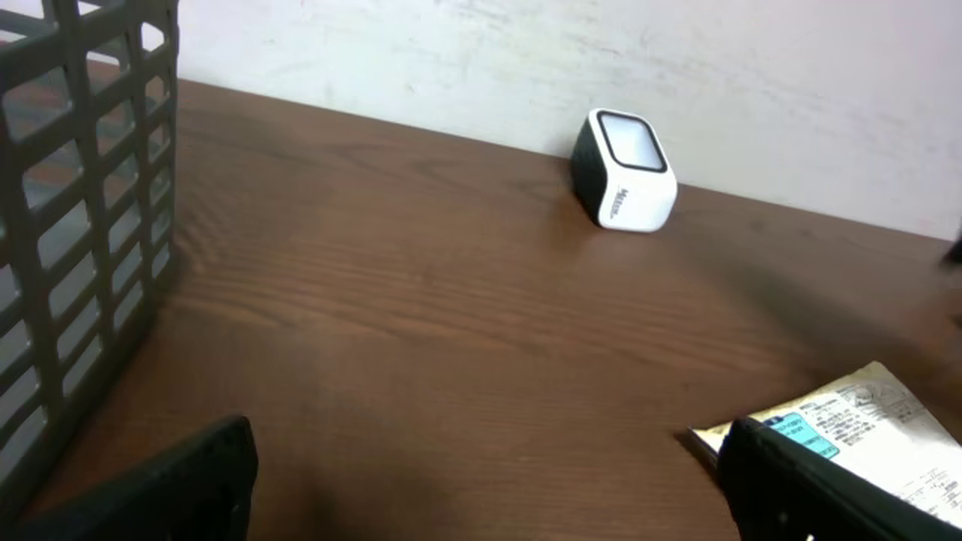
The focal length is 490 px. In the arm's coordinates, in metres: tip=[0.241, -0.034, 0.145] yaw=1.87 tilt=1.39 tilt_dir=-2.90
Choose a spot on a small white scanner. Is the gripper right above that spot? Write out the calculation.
Small white scanner: pixel (626, 185)
Going straight down, the gripper lands: below the image
Error right in the image ≈ 0.173 m
Error up in the image ≈ 0.383 m
Image right, in the arm's axes = (cos(yaw), sin(yaw)) = (cos(1.87), sin(1.87)) = (-0.295, 0.956)
Image up, in the arm's axes = (-sin(yaw), cos(yaw)) = (-0.956, -0.295)
Move = error right · image right + error up · image up = 0.173 · (-0.295, 0.956) + 0.383 · (-0.956, -0.295) = (-0.417, 0.052) m
New position = tip + move = (0.241, -0.034) + (-0.417, 0.052) = (-0.176, 0.018) m
Length of the move = √((-0.417)² + 0.052²) = 0.420 m
Lined up (within 0.02 m)? 0.420 ≥ 0.02, so no
